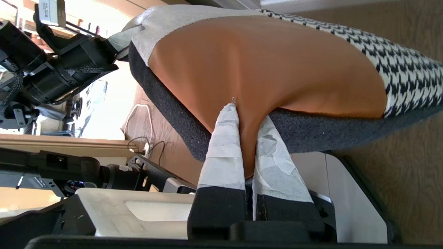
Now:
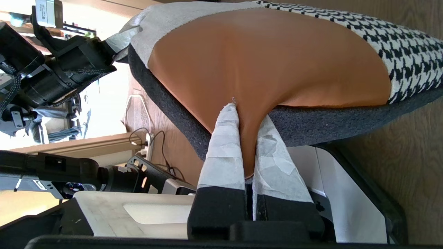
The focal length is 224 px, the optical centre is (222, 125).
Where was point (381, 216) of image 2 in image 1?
[383, 224]
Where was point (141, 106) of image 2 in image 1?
[146, 116]
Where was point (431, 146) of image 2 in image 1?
[426, 174]
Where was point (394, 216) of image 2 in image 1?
[395, 227]
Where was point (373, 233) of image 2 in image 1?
[374, 240]
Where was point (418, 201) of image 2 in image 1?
[413, 227]
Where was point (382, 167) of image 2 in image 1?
[380, 190]
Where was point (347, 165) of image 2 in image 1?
[354, 173]
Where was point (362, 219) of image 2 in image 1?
[365, 226]
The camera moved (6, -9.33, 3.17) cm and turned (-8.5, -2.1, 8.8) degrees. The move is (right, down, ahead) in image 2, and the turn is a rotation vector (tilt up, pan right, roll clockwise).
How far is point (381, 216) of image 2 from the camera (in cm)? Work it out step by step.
In image 1: (383, 224)
Lens distortion: small
Corrected for the turn = (383, 224) rotated by (8.5, 2.1, -8.8) degrees = (399, 163)
Disparity in y = 163 - 216 = -53 px
Pixels from centre = 163 - 125 = 38 px
Depth = (focal length * move down - pixels from centre * move ahead) / disparity = (224 * (-9.33) - 38 * 3.17) / (-53) = (-2089.92 - 120.46) / (-53) = -2210.38 / (-53) = 41.7 cm
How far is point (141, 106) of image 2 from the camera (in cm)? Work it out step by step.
In image 1: (146, 116)
Lens distortion: small
Corrected for the turn = (146, 116) rotated by (8.5, 2.1, -8.8) degrees = (151, 94)
Disparity in y = 94 - 106 = -12 px
Pixels from centre = 94 - 125 = -31 px
Depth = (focal length * move down - pixels from centre * move ahead) / disparity = (224 * (-9.33) - (-31) * 3.17) / (-12) = (-2089.92 - (-98.27)) / (-12) = -1991.65 / (-12) = 166.0 cm
